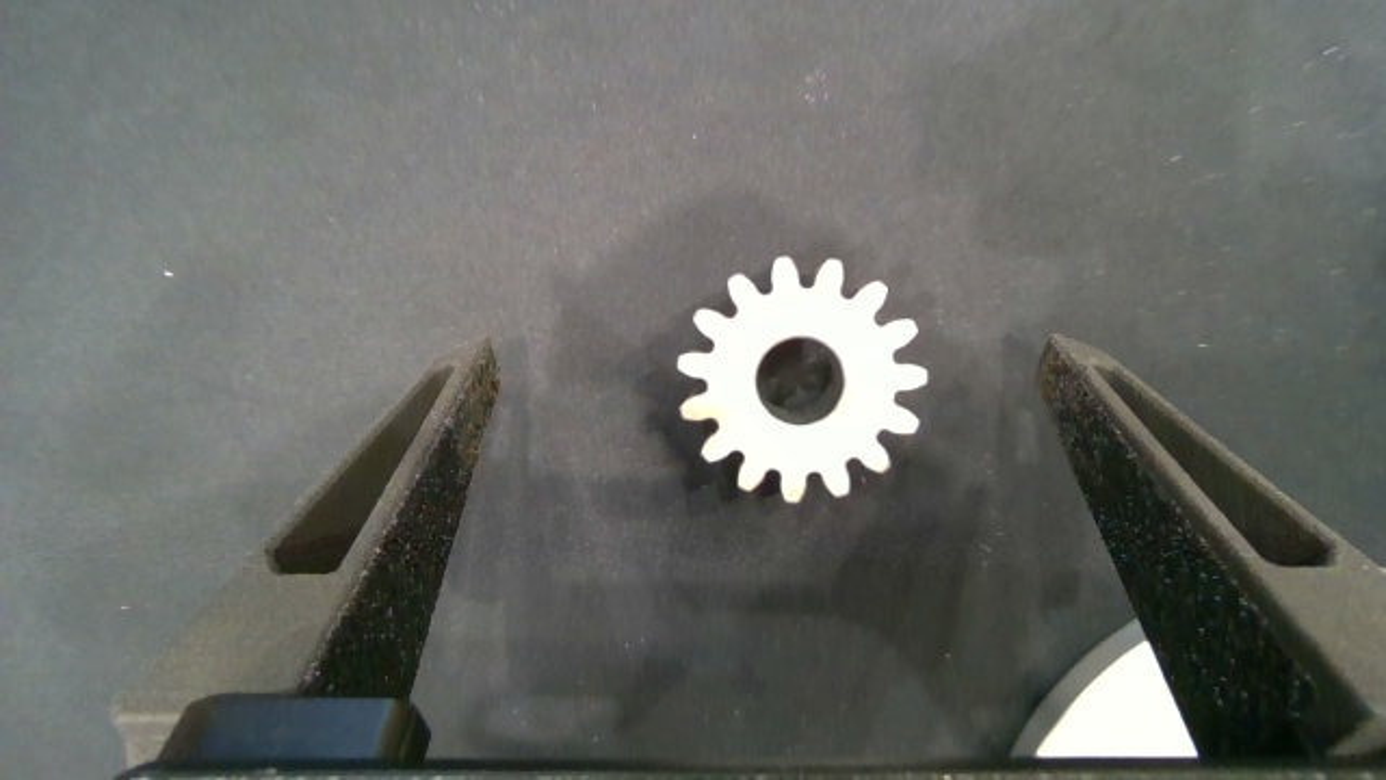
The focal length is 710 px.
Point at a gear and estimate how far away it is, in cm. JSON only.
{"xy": [802, 313], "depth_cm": 12.2}
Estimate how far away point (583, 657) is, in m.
0.153
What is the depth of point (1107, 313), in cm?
13.9
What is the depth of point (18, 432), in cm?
15.8
